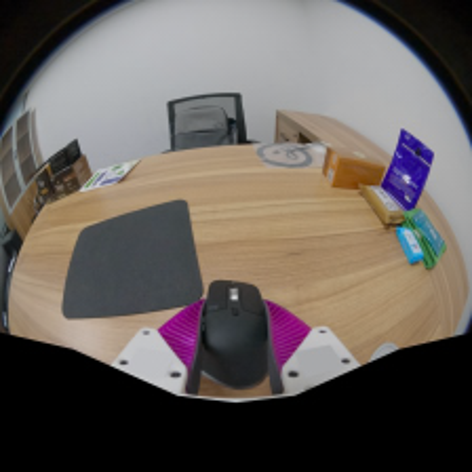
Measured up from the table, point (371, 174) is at 4.7 cm.
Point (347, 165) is 6.0 cm above the table.
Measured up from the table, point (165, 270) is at 0.0 cm.
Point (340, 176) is 3.1 cm above the table.
